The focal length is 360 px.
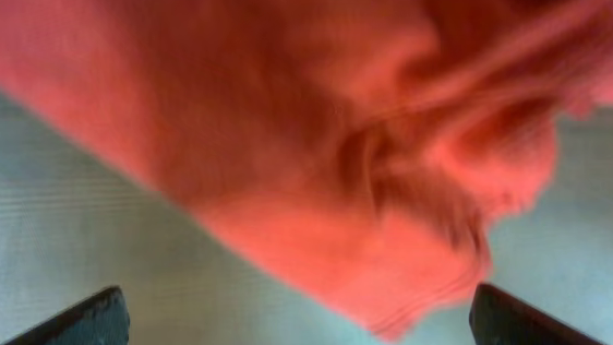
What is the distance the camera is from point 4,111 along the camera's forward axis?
0.310 ft

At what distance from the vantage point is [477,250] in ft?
0.626

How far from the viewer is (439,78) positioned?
0.133 metres

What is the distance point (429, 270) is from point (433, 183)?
0.055m

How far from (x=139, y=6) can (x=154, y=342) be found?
13.6cm

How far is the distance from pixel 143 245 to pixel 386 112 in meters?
0.102

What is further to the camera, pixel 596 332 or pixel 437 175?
pixel 596 332

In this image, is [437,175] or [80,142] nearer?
[80,142]

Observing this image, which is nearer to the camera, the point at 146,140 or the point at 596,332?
the point at 146,140

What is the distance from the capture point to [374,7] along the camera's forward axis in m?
0.112

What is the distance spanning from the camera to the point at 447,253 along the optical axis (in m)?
0.179

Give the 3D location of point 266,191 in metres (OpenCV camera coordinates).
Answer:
(-0.015, 0.007, 0.132)

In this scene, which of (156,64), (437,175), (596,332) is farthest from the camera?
(596,332)

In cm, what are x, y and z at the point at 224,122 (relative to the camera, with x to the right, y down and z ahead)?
(-2.7, -1.6, 11.6)

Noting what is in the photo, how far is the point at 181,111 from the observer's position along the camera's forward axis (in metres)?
0.110

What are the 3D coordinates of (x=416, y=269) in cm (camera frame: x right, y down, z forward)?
(5.7, 5.0, 18.2)

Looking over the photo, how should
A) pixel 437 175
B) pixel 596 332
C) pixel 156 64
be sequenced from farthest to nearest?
pixel 596 332 → pixel 437 175 → pixel 156 64

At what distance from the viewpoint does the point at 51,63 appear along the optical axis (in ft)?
0.303

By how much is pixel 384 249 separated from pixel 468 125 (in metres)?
0.066

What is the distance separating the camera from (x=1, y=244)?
0.112m

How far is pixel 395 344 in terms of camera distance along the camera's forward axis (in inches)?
8.64

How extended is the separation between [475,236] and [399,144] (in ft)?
0.267

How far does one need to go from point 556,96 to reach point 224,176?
146mm
